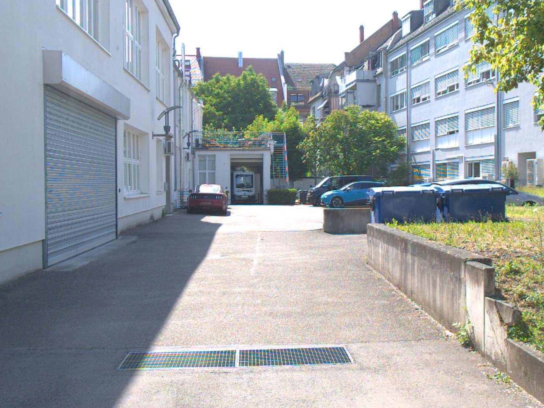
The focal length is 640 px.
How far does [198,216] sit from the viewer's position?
29236 mm

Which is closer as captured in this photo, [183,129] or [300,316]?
[300,316]

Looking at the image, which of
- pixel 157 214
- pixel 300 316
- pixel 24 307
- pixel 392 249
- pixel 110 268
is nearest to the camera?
pixel 300 316

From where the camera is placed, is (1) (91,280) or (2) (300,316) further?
(1) (91,280)

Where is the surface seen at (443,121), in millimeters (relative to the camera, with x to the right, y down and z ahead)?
(12644, -5796, 47046)

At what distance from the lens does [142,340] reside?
6557 millimetres

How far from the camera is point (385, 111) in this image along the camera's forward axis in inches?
2345

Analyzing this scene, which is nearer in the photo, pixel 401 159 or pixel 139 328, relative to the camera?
pixel 139 328

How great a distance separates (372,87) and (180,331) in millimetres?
57274

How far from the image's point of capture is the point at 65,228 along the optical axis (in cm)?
1291

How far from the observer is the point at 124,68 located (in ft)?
66.6

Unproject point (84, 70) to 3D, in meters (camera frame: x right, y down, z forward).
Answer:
(-4.21, -2.86, 14.52)

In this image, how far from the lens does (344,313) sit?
770 centimetres

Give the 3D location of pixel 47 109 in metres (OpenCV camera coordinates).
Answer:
(-4.08, -1.63, 11.76)

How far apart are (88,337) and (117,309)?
143cm

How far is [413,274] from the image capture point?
8.39 metres

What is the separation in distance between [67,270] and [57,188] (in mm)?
1605

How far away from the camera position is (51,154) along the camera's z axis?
39.4 ft

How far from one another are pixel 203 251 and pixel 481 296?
985 cm

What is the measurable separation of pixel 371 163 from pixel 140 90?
32242mm

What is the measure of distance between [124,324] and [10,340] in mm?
1215

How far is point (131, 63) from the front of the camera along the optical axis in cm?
2195

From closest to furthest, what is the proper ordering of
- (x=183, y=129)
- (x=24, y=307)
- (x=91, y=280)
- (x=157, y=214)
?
(x=24, y=307) < (x=91, y=280) < (x=157, y=214) < (x=183, y=129)
